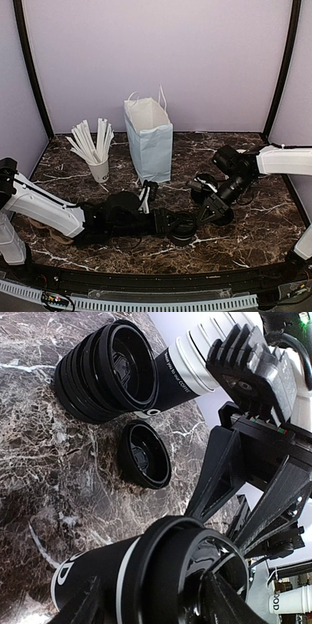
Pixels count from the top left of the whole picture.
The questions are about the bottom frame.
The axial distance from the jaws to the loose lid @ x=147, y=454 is 0.215 metres.
